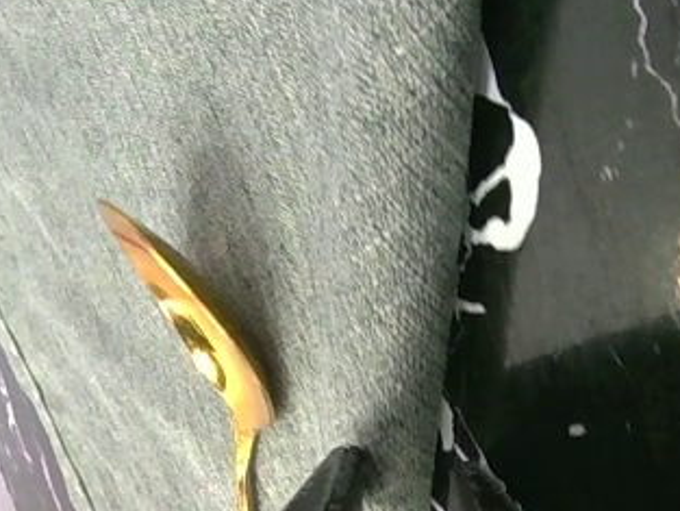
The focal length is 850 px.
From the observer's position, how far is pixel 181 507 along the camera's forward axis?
0.917ft

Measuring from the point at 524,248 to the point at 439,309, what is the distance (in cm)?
1.9

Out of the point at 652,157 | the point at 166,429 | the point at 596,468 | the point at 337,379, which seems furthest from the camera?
the point at 166,429

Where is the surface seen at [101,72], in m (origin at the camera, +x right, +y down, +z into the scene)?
(-0.060, -0.045, 0.227)

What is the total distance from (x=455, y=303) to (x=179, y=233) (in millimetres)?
96

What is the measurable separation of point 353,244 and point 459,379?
29mm

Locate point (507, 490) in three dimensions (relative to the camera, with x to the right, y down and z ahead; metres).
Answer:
(0.028, 0.039, 0.138)

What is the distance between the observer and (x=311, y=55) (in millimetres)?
149

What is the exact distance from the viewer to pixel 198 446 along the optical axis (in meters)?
0.247

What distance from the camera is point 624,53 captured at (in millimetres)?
100

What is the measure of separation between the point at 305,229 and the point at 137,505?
19.6cm

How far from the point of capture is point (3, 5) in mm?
269

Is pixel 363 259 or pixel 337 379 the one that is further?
pixel 337 379

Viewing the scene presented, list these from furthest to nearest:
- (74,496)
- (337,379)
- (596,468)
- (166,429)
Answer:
(74,496), (166,429), (337,379), (596,468)

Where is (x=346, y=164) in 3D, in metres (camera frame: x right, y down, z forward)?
(0.001, -0.014, 0.135)

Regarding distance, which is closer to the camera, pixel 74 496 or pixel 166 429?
pixel 166 429

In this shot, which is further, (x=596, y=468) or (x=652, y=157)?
(x=596, y=468)

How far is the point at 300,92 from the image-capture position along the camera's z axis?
0.508ft

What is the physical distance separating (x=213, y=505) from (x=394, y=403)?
124 millimetres

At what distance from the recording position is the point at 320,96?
14.6cm

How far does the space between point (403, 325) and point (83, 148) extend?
0.489ft

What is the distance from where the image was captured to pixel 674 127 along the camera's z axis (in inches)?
3.79

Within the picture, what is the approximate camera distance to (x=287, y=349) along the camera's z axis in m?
0.186
